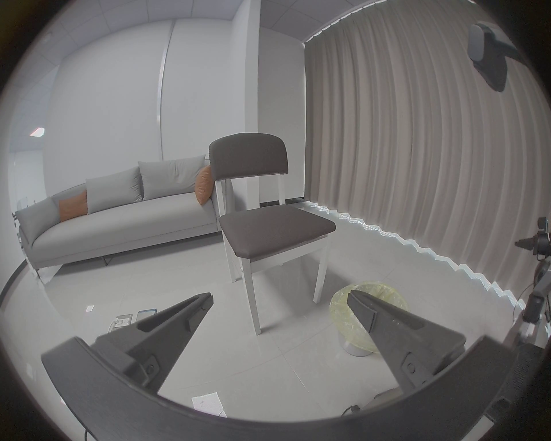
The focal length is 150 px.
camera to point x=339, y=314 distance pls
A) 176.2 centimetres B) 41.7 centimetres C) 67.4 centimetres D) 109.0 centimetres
B
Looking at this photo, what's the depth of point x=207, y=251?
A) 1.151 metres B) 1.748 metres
A
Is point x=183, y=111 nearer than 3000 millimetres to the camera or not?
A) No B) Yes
B
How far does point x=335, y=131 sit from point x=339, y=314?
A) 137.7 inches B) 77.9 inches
B
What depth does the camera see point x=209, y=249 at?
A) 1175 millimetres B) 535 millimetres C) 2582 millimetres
A
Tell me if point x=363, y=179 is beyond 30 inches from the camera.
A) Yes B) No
A
